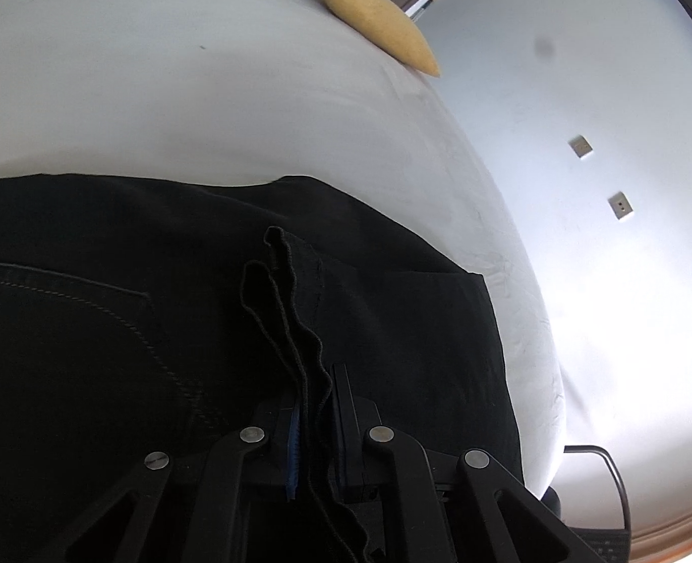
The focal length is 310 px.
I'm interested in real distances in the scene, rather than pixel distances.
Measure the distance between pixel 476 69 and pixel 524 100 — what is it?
0.516 metres

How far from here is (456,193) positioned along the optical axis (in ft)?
1.500

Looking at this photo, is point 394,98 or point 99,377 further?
point 394,98

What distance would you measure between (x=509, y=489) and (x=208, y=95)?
0.962 ft

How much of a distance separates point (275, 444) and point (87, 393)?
71 millimetres

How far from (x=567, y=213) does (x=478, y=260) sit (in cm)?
117.9

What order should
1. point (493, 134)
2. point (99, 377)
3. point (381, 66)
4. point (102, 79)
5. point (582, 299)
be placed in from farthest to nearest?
1. point (493, 134)
2. point (582, 299)
3. point (381, 66)
4. point (102, 79)
5. point (99, 377)

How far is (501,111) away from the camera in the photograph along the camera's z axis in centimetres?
148.8

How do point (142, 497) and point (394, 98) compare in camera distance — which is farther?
point (394, 98)

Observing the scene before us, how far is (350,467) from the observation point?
0.205ft

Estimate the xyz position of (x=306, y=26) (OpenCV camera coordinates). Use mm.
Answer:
(-61, -492, 449)

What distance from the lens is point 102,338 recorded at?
8.6 centimetres

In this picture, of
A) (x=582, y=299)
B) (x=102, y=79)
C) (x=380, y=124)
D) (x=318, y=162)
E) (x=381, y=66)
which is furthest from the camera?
(x=582, y=299)

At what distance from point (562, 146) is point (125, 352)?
175.2 cm

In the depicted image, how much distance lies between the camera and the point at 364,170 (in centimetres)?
30.3

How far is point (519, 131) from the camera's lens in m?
1.391

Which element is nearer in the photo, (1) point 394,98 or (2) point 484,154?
(1) point 394,98

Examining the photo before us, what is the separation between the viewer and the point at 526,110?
1353 mm

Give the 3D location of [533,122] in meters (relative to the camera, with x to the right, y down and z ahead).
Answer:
(1.035, -0.862, 1.314)

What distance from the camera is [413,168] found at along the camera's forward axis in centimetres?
39.1

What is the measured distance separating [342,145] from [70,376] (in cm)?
29.8

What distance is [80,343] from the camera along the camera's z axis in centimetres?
8.0

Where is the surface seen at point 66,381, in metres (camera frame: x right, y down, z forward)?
(-0.094, 0.033, 0.070)
